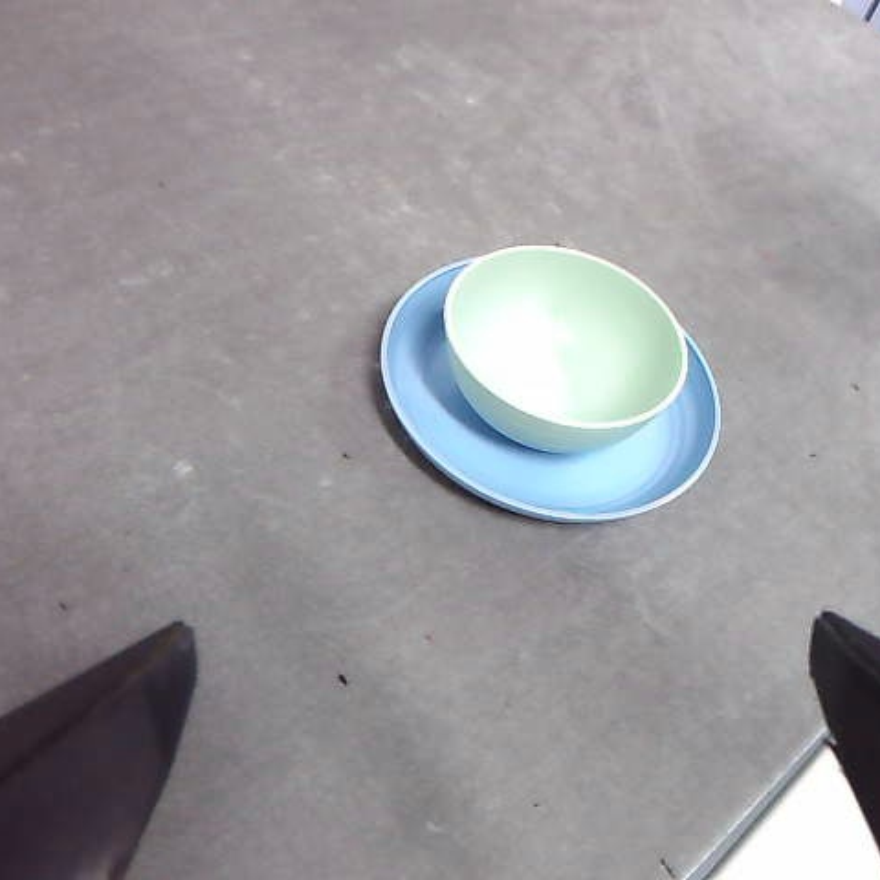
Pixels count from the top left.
closest to fingertips between the blue plate at (640, 468) and the green bowl at (565, 351): The blue plate.
